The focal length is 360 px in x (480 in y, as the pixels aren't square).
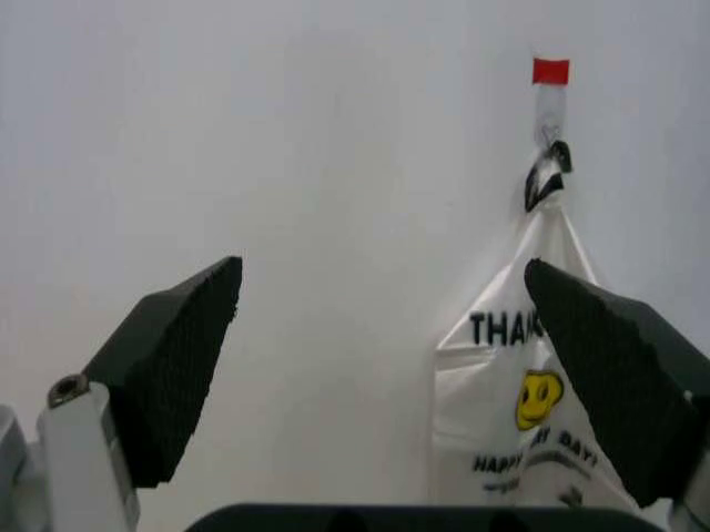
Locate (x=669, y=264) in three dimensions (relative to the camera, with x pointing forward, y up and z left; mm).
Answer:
(516, 5, -460)

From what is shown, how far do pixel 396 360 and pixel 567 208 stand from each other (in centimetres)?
28.4

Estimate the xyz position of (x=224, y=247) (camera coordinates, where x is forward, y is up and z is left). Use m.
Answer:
(0.465, 0.020, 0.167)

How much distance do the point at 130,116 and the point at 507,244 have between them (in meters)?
0.503

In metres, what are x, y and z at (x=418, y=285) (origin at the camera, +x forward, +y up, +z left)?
(0.488, -0.017, -0.090)

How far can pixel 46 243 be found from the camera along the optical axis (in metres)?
0.450

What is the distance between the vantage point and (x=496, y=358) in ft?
1.532

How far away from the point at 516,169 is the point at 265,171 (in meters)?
0.333

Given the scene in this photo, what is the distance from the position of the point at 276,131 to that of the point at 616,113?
0.458 metres

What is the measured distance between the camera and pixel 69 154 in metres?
0.440

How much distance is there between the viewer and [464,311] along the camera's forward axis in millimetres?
493

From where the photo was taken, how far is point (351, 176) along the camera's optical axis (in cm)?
46.6

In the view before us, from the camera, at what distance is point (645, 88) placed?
0.484 meters

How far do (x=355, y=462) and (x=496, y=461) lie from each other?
7.52 inches

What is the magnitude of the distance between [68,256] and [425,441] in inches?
20.15

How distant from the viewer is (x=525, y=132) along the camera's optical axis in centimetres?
47.7

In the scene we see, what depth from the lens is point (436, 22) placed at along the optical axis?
0.453 meters

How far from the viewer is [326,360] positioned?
19.34 inches
